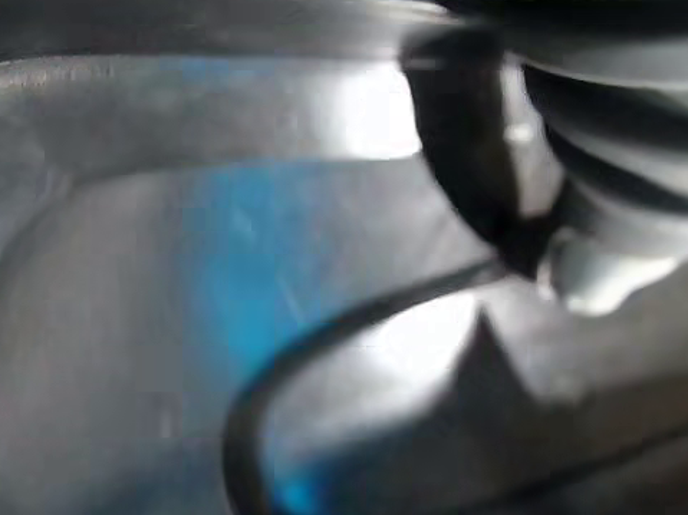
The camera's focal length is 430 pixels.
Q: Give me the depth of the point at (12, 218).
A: 80 mm
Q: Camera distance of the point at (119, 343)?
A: 92 mm
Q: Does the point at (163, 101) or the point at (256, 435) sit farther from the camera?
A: The point at (256, 435)
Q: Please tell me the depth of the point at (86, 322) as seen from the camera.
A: 90 mm
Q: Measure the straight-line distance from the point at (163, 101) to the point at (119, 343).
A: 49 mm
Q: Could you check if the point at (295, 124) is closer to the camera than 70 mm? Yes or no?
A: No
